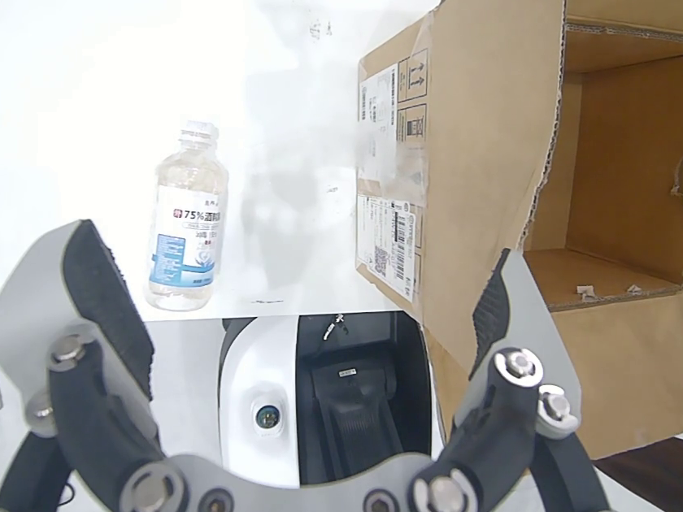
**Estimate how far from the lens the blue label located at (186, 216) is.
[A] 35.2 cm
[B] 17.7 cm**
A

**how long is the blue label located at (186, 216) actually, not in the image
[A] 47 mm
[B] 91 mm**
B

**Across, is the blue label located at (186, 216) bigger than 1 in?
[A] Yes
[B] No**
A

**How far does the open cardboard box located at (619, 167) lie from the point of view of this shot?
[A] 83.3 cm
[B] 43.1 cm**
B

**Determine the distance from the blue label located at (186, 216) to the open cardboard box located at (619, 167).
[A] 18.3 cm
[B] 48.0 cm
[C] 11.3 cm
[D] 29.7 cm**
B

